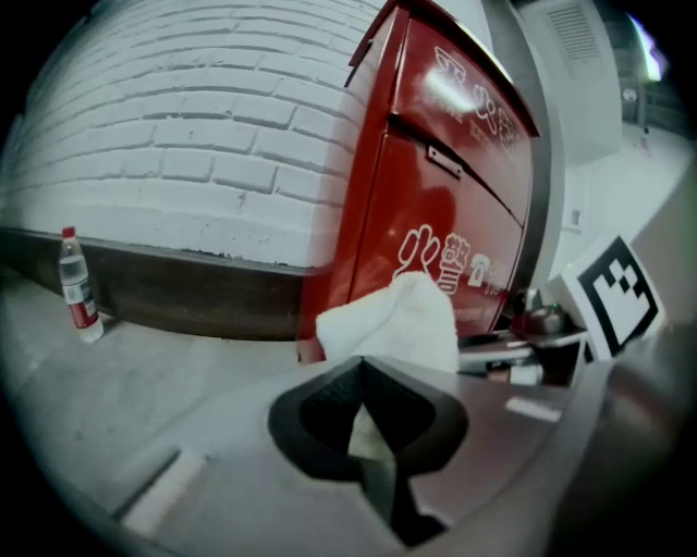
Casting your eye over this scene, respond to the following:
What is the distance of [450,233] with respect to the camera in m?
0.143

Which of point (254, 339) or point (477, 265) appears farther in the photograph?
point (254, 339)

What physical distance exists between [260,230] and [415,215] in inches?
10.43

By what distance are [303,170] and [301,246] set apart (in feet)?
0.483

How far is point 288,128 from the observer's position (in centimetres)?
23.9

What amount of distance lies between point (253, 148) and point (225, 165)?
0.195ft

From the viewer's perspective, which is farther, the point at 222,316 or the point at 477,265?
the point at 222,316

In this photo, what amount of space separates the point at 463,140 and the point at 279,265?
1.037ft

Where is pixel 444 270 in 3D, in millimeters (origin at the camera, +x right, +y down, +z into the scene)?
(94, -6, 157)

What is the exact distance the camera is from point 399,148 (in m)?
0.101

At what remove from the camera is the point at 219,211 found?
9.27 inches

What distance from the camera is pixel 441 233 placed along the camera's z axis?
0.139m

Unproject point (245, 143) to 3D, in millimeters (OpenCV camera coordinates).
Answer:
(-201, -247, 221)

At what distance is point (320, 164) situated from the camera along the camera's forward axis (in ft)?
0.915

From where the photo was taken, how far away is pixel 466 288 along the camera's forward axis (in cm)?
18.6

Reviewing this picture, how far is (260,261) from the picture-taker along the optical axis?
10.83 inches

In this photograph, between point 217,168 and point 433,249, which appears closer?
point 433,249

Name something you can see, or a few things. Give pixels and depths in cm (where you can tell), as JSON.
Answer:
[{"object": "box", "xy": [436, 207], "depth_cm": 12.8}, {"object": "cloth", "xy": [393, 321]}, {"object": "white brick wall", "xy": [196, 131]}]
